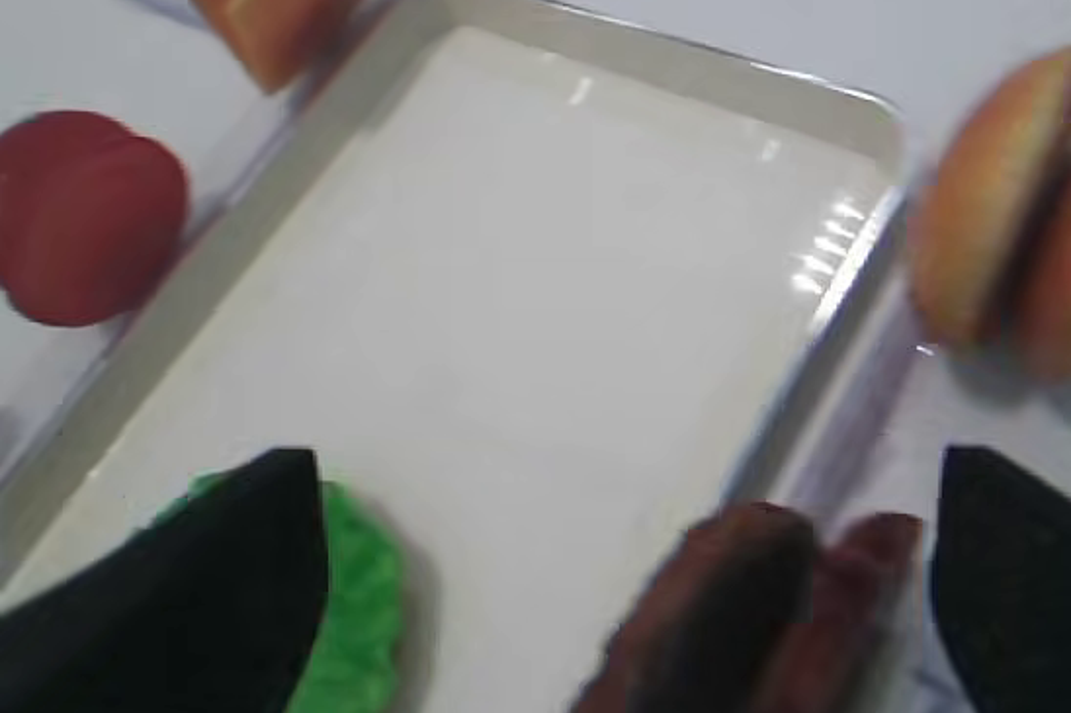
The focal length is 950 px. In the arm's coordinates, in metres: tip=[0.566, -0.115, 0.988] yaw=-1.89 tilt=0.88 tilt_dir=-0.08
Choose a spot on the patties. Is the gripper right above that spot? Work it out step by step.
Patties: pixel (753, 665)
Where the gripper would land: (759, 639)
Error right in the image ~ -0.001 m
Error up in the image ~ -0.006 m
Image right, in the arm's axes = (cos(yaw), sin(yaw)) = (cos(-1.89), sin(-1.89)) = (-0.314, -0.949)
Image up, in the arm's axes = (-sin(yaw), cos(yaw)) = (0.949, -0.314)
Move = error right * image right + error up * image up = -0.001 * (-0.314, -0.949) + (-0.006) * (0.949, -0.314) = (-0.005, 0.003) m
New position = tip + move = (0.566, -0.115) + (-0.005, 0.003) = (0.561, -0.112) m
Distance to move = sqrt((-0.005)**2 + 0.003**2) = 0.006 m
Lined up (within 0.02 m)? 0.006 < 0.02, so yes
